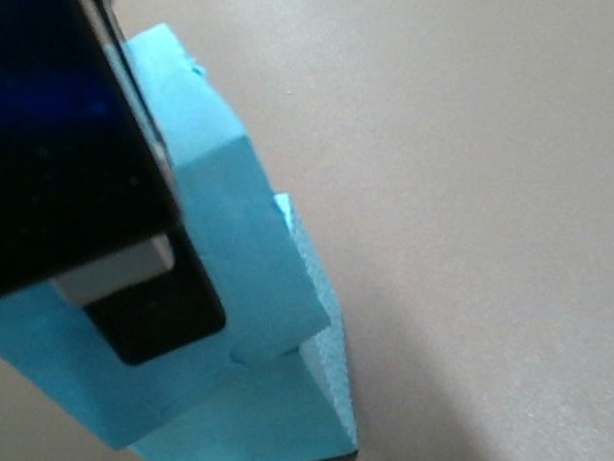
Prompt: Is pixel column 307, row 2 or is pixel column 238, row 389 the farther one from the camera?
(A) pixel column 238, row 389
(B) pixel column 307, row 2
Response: B

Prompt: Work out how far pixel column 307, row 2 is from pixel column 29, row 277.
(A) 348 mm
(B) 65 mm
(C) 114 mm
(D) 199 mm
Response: A

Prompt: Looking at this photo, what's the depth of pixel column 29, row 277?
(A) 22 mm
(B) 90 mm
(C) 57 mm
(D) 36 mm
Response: B

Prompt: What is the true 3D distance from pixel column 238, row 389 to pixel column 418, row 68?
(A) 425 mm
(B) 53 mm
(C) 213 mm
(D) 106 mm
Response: C

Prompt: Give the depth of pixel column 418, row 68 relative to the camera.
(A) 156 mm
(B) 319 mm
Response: B

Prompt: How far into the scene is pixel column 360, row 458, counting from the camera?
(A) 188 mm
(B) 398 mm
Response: A

